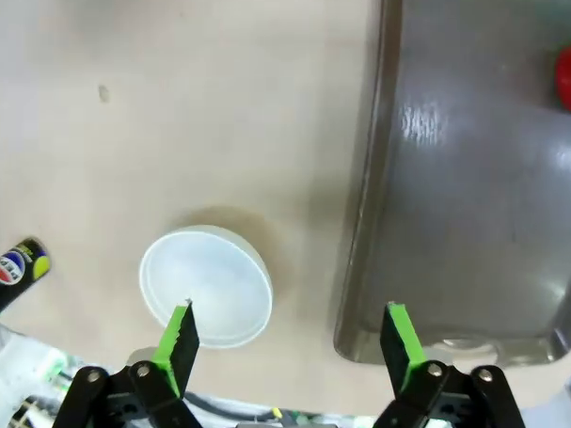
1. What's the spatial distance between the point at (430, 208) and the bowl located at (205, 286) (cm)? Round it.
Straight line: 22 cm.
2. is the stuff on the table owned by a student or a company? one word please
unknown
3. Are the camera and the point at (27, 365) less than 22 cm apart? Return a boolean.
False
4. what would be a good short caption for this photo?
robot gripper above a tabletop
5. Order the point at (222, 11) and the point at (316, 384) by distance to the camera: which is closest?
The point at (222, 11), by the look of it.
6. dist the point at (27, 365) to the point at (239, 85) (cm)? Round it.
My estimate is 72 cm.
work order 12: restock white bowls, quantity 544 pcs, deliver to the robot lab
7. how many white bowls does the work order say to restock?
the work order says to restock 544 pcs.
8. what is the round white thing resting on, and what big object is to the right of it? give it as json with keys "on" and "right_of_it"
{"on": "table", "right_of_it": "dark metal tray"}
